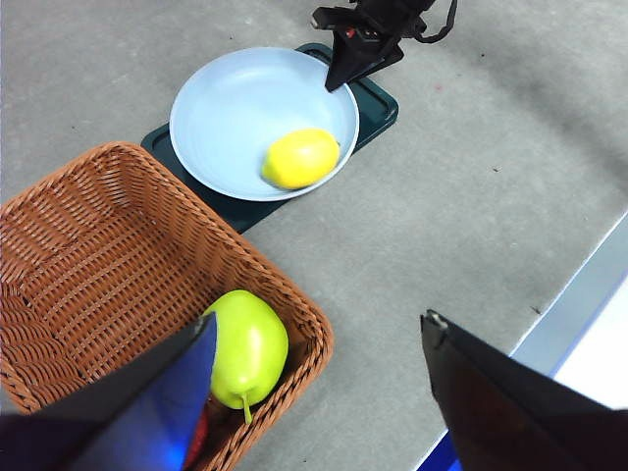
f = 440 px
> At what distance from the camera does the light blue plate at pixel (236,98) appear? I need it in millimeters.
approximately 531 millimeters
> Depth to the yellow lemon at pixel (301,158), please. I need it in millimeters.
approximately 427 millimeters
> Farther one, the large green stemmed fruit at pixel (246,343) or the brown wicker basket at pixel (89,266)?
the brown wicker basket
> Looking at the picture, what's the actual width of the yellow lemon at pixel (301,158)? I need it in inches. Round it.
approximately 2 inches
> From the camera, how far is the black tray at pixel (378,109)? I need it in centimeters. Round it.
approximately 53 centimeters
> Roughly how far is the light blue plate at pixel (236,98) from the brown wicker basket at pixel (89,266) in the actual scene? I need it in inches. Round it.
approximately 10 inches
